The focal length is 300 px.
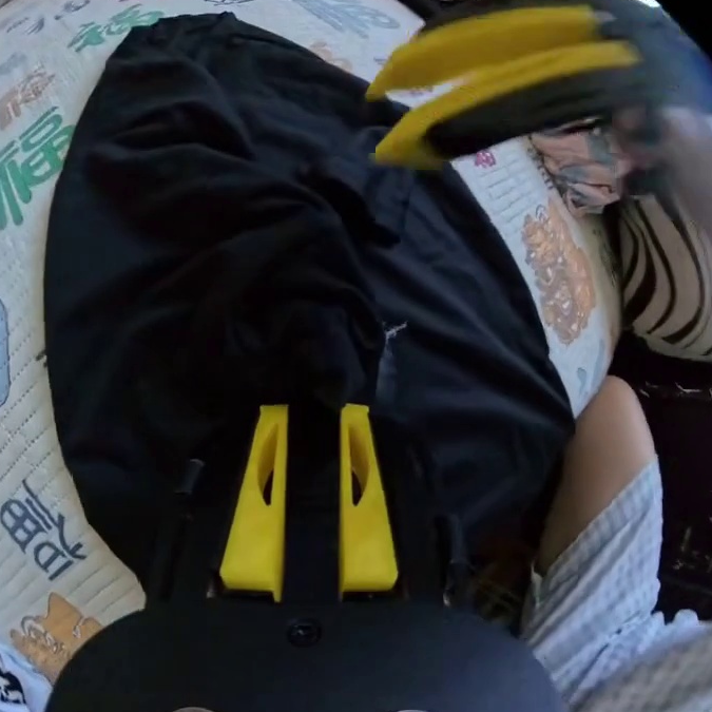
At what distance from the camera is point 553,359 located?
27.2 centimetres

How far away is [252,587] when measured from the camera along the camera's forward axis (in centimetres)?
5.0

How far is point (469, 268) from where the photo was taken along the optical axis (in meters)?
0.23

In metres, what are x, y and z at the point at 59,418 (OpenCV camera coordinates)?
(-0.152, 0.026, 0.100)

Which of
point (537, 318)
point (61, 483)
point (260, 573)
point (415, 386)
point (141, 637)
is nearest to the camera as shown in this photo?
point (141, 637)

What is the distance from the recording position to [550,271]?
28.8 cm

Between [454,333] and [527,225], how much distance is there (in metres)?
0.19

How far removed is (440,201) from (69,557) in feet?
1.19

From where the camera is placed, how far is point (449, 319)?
20.6 centimetres

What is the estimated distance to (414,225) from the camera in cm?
21.0

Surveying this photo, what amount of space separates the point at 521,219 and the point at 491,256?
88 mm

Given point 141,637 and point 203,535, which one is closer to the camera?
point 141,637

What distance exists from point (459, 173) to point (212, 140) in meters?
0.20

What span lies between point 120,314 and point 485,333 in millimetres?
240

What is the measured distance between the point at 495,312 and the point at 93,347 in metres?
0.28

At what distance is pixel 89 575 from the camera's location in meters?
0.09

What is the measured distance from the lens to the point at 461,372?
0.21m

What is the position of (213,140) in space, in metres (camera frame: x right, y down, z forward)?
(-0.078, -0.133, 0.139)

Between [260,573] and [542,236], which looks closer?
[260,573]

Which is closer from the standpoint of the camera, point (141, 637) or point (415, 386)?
point (141, 637)

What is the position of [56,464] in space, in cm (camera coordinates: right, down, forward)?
(-15.9, 5.3, 9.7)

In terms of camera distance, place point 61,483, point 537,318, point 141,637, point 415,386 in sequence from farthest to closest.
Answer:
point 537,318, point 415,386, point 61,483, point 141,637

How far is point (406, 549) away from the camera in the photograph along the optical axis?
2.47 inches
